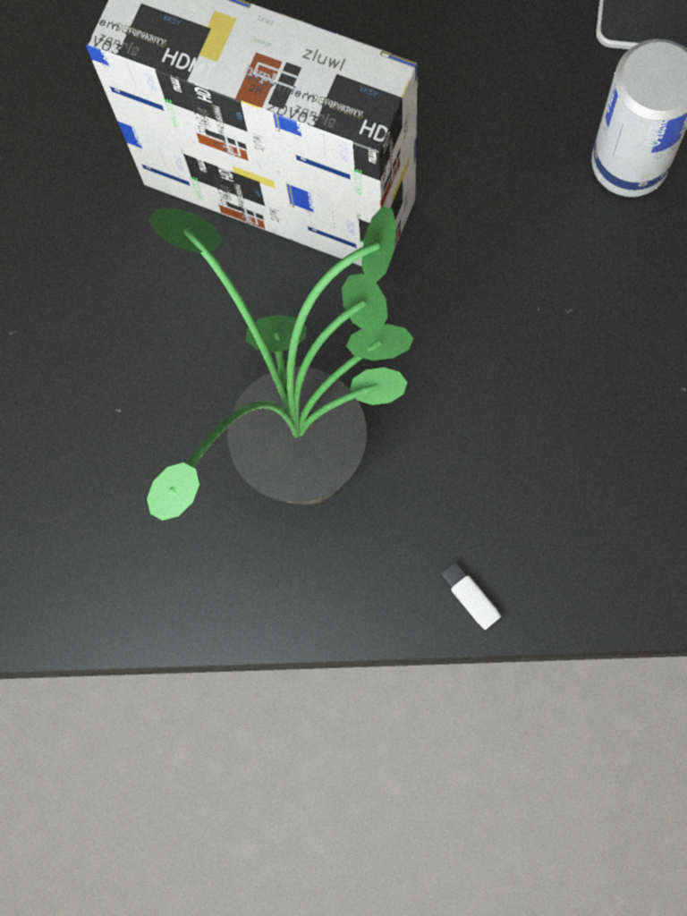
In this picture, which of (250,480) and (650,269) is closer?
(250,480)

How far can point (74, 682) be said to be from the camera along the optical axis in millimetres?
1915

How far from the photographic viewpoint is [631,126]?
0.997 meters

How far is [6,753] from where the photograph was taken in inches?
74.83

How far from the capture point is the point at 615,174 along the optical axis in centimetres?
107.3

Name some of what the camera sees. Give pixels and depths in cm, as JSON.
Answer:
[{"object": "plug", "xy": [470, 596], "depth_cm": 104.1}]

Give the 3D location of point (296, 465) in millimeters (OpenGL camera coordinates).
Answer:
(-29, -5, -994)

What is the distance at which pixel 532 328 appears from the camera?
1.087m

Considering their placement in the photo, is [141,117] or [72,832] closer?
[141,117]

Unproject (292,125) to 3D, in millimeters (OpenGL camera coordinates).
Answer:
(-28, 186, -905)

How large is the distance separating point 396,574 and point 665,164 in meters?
0.320

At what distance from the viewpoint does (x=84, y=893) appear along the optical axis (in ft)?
6.116

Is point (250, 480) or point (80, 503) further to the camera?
point (80, 503)

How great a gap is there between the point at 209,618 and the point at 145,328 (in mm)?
202

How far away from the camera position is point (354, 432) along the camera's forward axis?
39.27 inches

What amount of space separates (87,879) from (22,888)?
0.246 ft

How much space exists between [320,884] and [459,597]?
35.88 inches

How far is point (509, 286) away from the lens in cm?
109.4
